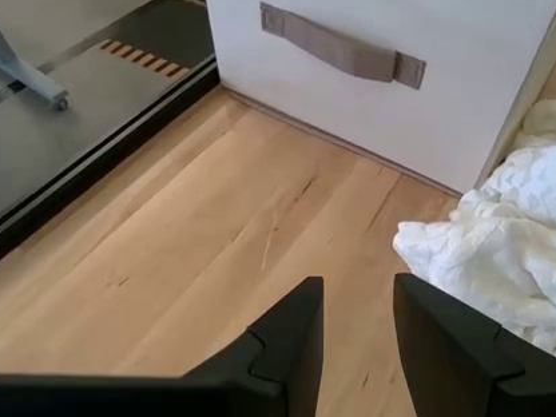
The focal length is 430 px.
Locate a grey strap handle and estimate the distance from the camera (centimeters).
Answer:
(344,44), 32.2 centimeters

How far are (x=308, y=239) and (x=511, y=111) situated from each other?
0.588 feet

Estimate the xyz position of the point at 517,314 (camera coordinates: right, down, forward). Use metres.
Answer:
(0.152, 0.067, 0.260)

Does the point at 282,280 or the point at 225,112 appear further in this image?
the point at 225,112

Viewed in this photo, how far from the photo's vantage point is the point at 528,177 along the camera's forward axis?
0.915 ft

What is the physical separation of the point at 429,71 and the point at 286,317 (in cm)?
27.5

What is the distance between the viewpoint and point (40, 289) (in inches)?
13.57

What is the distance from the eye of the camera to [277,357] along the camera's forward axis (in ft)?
0.209

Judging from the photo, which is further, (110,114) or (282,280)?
(110,114)

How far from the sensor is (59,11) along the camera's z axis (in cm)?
240.6

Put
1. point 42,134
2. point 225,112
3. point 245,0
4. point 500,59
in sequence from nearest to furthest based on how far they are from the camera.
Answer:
point 500,59, point 245,0, point 225,112, point 42,134

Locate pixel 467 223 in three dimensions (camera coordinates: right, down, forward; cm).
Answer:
(13.1, 1.1, 29.0)

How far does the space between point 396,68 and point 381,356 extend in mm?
210

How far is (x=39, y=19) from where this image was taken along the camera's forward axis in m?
2.359

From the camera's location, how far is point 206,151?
42.4 cm

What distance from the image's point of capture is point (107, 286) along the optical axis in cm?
34.3

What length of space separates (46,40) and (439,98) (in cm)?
240.7

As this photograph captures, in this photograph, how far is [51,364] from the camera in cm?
30.9
